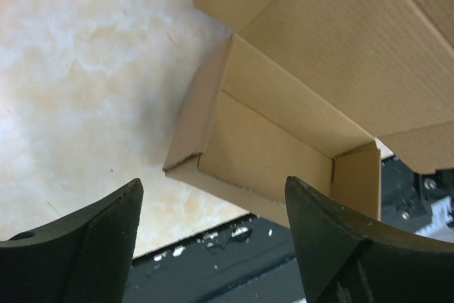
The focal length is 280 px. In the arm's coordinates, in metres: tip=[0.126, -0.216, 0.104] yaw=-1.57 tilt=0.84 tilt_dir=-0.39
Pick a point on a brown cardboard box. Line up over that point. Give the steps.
Brown cardboard box: at (346, 68)
Spot straight below the gripper: (200, 174)
Offset right in the image ≈ 0.105 m
Offset up in the image ≈ 0.070 m
Image right, in the arm's axes = (cos(yaw), sin(yaw)) = (cos(-1.57), sin(-1.57)) = (0.001, -1.000)
Image up, in the arm's axes = (-sin(yaw), cos(yaw)) = (1.000, 0.001)
Move = offset right × image right + offset up × image up = 0.105 × (0.001, -1.000) + 0.070 × (1.000, 0.001) = (0.070, -0.105) m
Target = tip + move = (0.126, -0.216) + (0.070, -0.105) = (0.196, -0.321) m
Distance to move = √(0.070² + (-0.105)²) = 0.126 m
Lined up to begin with (within 0.02 m)? 0.126 ≥ 0.02, so no
